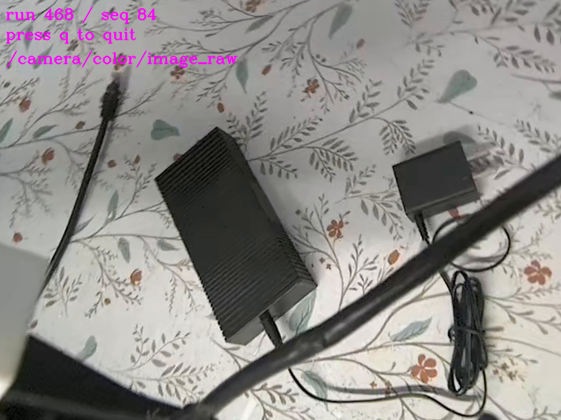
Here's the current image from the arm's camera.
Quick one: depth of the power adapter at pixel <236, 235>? ~14.9 in
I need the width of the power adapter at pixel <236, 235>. ~2.8 in
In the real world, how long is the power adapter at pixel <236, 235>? ~5.7 in
